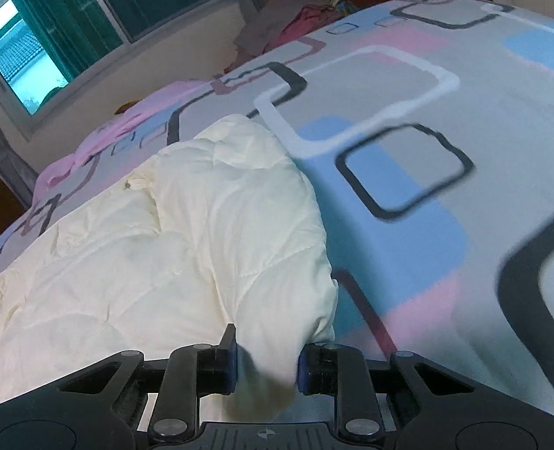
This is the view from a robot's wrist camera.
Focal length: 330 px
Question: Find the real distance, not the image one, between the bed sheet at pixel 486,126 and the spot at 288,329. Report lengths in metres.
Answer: 0.294

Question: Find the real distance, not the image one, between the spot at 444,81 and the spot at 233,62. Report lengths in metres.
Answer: 1.686

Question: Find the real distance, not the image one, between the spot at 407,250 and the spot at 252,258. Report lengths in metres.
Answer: 0.126

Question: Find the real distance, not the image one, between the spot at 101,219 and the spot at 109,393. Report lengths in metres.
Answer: 0.234

